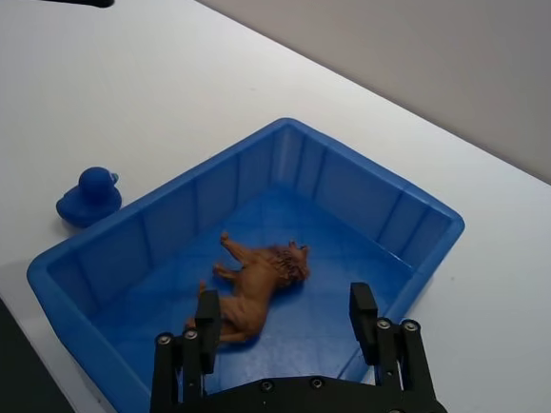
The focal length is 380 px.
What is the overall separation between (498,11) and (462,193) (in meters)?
0.202

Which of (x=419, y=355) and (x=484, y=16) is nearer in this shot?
(x=419, y=355)

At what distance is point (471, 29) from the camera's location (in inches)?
16.95

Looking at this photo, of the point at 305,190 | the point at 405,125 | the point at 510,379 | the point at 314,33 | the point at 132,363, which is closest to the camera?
the point at 132,363

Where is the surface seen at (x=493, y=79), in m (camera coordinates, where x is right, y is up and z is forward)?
(0.258, 0.151, 0.440)

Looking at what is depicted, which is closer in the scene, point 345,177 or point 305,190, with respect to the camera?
point 345,177

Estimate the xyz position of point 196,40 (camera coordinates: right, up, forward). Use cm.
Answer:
(-12.7, 26.6, 59.5)

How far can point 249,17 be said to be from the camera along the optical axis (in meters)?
0.658

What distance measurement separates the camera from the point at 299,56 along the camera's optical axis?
1.978ft

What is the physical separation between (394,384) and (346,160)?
0.216 m

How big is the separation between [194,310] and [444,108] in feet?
1.367

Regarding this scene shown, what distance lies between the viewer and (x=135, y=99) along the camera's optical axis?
18.27 inches

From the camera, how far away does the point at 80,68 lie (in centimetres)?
49.5

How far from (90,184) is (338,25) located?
42.4 centimetres

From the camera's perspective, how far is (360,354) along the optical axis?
0.212 metres

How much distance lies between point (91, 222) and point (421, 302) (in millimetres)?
281

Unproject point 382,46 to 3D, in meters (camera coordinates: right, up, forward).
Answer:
(0.148, 0.223, 0.517)

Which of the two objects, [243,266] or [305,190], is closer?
[243,266]

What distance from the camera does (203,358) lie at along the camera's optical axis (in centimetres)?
14.2

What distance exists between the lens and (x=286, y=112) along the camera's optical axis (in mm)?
483

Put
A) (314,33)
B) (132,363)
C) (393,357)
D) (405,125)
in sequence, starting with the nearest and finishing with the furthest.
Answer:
(393,357), (132,363), (405,125), (314,33)

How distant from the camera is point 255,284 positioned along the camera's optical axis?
0.266 metres

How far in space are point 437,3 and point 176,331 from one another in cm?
45.9
